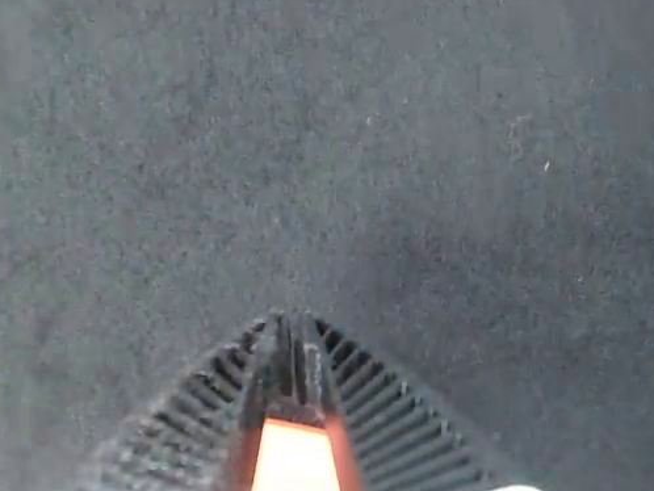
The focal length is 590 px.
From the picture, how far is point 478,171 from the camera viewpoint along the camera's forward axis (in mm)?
156

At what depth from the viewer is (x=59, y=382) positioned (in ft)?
0.510

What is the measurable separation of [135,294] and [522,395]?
103 mm

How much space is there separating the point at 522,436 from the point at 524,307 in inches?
1.28

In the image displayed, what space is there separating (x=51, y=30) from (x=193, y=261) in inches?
2.87

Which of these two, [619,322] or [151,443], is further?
[619,322]

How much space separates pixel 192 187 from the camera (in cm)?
15.8

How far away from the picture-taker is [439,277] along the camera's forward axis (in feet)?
0.507

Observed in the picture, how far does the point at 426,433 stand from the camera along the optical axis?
0.303ft

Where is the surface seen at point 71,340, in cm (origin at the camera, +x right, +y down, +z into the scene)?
(-6.6, 2.5, 15.6)

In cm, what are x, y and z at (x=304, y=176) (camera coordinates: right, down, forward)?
(-0.6, -1.8, 15.7)

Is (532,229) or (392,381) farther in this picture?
(532,229)

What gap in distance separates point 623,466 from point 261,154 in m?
0.122

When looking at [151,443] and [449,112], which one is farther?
[449,112]

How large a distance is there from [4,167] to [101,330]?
0.165ft

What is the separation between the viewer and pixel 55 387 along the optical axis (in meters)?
0.155

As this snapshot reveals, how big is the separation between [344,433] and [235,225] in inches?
3.01

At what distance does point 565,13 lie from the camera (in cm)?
15.9

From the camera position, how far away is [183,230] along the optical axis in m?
0.157

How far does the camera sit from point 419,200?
0.512 ft

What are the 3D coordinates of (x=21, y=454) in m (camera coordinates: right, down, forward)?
(-0.078, 0.054, 0.155)
